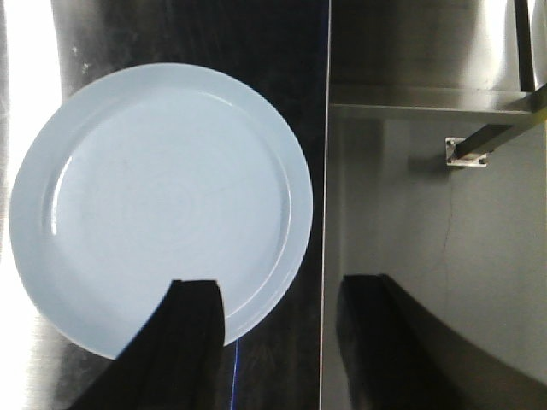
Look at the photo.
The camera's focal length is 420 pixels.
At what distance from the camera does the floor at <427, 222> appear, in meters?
about 1.102 m
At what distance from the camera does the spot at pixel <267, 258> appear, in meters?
about 0.258 m
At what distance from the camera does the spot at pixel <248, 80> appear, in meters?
about 0.285 m
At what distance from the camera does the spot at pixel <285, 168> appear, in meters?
about 0.262 m
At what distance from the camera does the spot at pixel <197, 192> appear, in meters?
about 0.269 m
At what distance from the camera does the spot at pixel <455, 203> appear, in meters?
about 1.118 m
